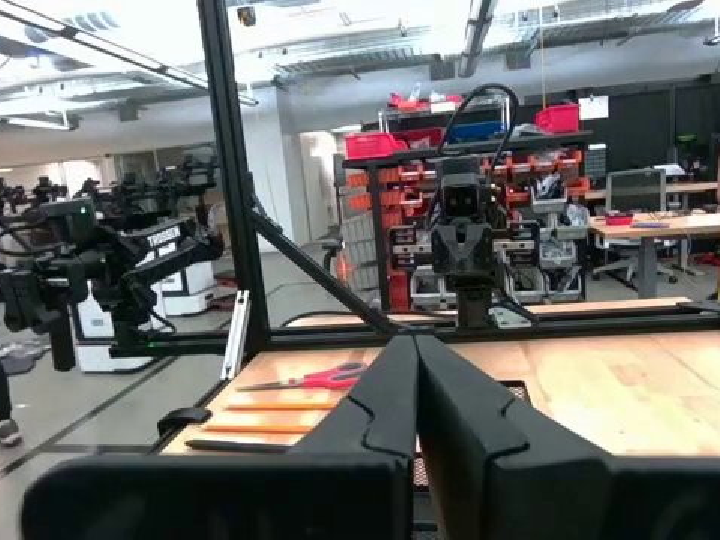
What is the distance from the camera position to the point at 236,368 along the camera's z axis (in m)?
0.717

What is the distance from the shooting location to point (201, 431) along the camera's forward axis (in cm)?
55.8

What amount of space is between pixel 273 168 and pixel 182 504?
5334mm

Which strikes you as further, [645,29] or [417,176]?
[645,29]

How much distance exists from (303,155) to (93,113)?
7.508 feet

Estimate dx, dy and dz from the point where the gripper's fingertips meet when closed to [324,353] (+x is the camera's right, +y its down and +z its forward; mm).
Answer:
(-67, 113, 659)

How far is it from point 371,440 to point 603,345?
0.711m

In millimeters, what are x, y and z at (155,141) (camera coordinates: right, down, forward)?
(-2193, -1371, 5181)

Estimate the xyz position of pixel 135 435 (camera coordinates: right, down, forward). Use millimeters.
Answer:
(-1115, 824, 2394)

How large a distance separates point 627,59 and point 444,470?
550.4 cm

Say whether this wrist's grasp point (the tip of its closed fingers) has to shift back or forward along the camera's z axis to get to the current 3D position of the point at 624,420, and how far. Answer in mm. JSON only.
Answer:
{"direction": "forward", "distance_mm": 376}

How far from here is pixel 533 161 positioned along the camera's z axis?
96.48 inches

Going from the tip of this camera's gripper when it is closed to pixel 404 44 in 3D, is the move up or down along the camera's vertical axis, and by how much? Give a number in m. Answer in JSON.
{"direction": "up", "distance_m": 2.273}

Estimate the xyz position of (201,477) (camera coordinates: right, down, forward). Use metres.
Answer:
(-0.012, 0.016, 0.036)

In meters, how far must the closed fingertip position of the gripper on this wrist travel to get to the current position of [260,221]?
0.696

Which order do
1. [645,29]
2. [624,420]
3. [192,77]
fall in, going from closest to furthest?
1. [624,420]
2. [645,29]
3. [192,77]

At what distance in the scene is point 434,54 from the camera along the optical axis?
484.0 cm

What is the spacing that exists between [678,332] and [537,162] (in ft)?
6.237

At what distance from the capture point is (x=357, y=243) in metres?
2.884

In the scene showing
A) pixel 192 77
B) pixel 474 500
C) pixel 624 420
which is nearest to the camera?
pixel 474 500

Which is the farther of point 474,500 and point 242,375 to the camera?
point 242,375

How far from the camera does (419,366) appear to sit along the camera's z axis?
0.286ft

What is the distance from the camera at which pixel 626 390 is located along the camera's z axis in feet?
1.794

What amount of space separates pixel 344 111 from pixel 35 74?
3096mm

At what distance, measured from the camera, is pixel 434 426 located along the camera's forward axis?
0.081 meters

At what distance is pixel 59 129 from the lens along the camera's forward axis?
5.141 meters

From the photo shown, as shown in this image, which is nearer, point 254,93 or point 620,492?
point 620,492
